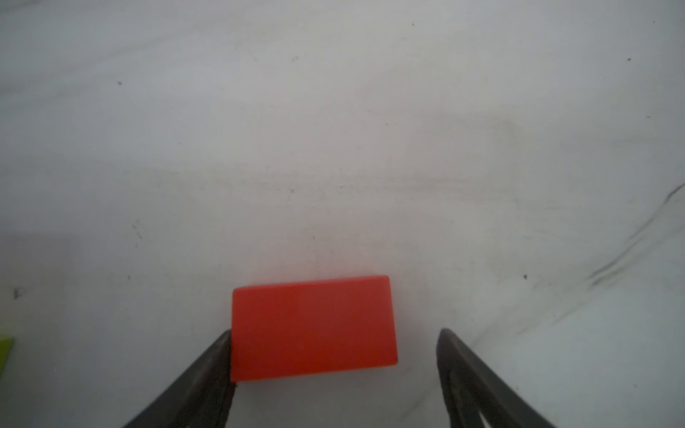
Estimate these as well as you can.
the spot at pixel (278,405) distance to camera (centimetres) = 9.5
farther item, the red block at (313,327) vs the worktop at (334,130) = worktop
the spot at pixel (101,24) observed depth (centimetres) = 13.0
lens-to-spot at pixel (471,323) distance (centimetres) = 10.6
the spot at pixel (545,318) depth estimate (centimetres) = 10.8
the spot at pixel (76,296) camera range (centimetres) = 10.0
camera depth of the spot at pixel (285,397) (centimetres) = 9.6
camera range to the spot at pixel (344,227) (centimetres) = 11.2
